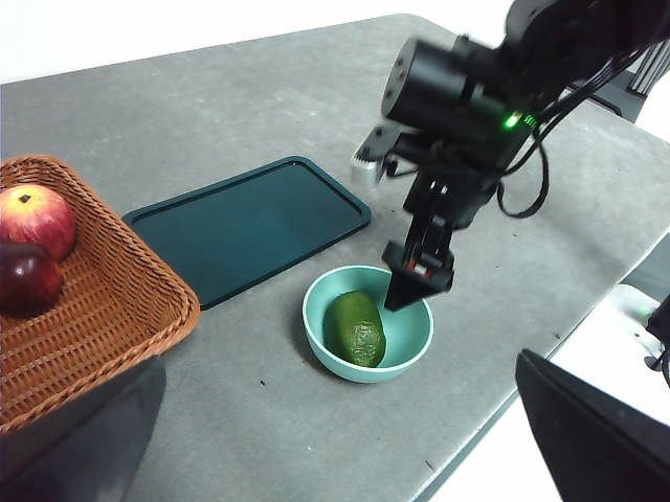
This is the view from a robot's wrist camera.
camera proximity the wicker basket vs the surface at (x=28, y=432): surface at (x=28, y=432)
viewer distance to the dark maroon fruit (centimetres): 40
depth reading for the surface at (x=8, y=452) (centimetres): 8
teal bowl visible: true
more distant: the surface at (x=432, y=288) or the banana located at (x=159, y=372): not found
